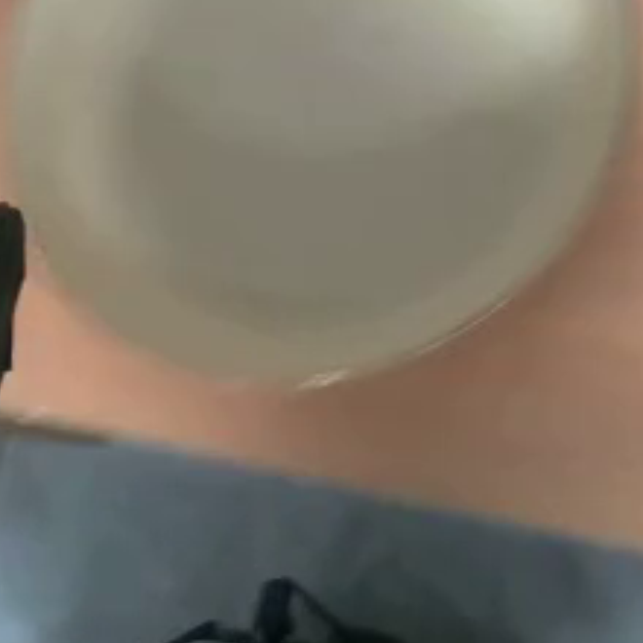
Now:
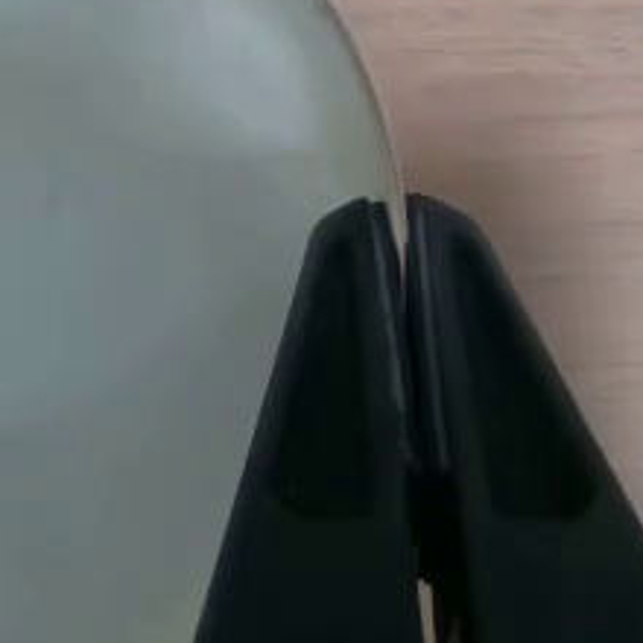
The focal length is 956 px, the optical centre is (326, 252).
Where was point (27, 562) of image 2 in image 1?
[305, 290]
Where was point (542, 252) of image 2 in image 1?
out of view
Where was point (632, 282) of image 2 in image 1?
out of view
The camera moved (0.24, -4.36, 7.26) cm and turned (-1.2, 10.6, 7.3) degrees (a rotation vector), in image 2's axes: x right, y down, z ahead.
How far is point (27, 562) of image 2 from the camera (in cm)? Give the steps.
Same point in image 1: (305, 290)
Lens distortion: small
With the camera's turn undone = (305, 290) rotated by (1.2, -10.6, -7.3) degrees = (130, 284)
Disparity in y = 284 - 562 = -278 px
Pixels from centre = 284 - 252 = 32 px
Depth = (focal length · move down - pixels from centre · move ahead) / disparity = (956 · (-4.36) - 32 · 7.26) / (-278) = (-4168.16 - 232.32) / (-278) = -4400.48 / (-278) = 15.8 cm
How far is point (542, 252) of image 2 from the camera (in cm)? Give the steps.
Same point in image 1: out of view, so can't triangulate
Depth by eye ≈ 16.7 cm
